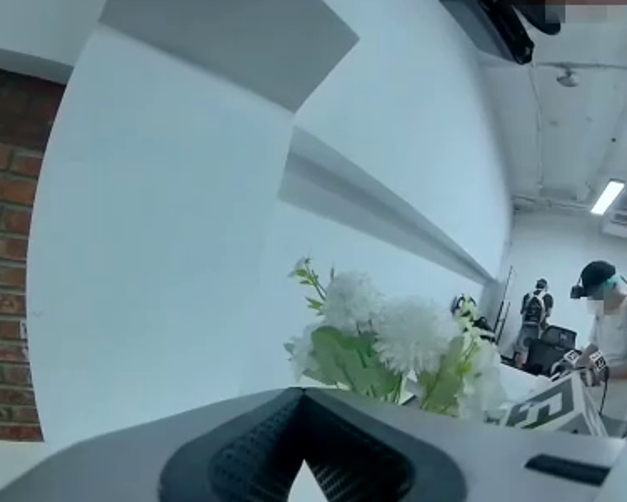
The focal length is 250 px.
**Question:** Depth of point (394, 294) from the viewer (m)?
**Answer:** roughly 1.317 meters

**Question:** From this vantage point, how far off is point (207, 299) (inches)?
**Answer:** roughly 17.0 inches

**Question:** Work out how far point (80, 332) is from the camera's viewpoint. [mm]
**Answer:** roughly 284 millimeters

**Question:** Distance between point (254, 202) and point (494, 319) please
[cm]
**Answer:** roughly 446.7 centimeters

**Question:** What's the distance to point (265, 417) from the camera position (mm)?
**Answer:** roughly 78 millimeters

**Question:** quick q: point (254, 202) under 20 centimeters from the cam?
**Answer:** no

